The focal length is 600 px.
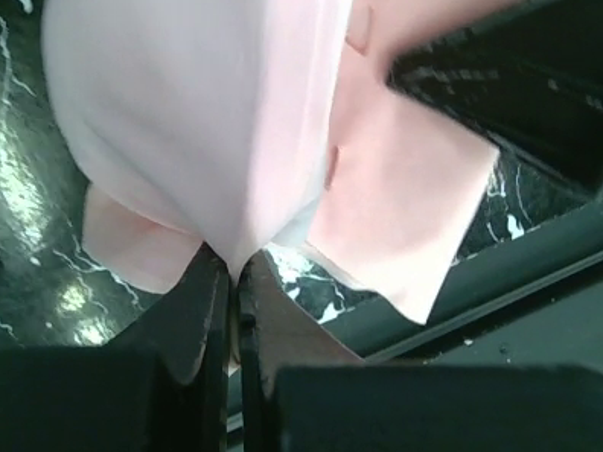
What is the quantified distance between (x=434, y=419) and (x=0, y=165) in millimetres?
228

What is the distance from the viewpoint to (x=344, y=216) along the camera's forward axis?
0.793 ft

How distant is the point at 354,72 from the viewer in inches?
8.53

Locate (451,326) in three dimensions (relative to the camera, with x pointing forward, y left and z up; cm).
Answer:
(31.2, -7.5, -5.0)

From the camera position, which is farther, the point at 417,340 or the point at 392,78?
the point at 417,340

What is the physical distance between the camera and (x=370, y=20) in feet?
0.693

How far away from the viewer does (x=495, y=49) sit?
18.0 cm

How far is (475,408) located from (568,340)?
12.83 inches

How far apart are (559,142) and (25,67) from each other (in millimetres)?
187

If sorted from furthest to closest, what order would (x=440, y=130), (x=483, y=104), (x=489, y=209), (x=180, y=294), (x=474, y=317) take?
(x=474, y=317), (x=489, y=209), (x=440, y=130), (x=483, y=104), (x=180, y=294)

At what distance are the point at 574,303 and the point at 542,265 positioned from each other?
2.9 centimetres

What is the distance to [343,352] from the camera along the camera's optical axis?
86 millimetres

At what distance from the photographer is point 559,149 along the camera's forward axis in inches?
6.90

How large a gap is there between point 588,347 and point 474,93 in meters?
0.206

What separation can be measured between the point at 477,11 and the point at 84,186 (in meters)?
0.161

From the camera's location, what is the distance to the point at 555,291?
323 millimetres

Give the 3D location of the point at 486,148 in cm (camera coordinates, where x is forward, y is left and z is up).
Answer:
(23.9, -7.2, 3.1)

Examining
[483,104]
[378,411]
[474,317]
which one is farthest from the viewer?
[474,317]

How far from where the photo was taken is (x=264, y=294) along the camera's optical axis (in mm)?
107

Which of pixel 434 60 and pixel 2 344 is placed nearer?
pixel 434 60

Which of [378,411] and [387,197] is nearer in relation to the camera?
[378,411]

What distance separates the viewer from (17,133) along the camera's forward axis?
0.220 m

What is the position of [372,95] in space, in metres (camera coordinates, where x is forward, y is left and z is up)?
(0.222, -0.026, 0.049)
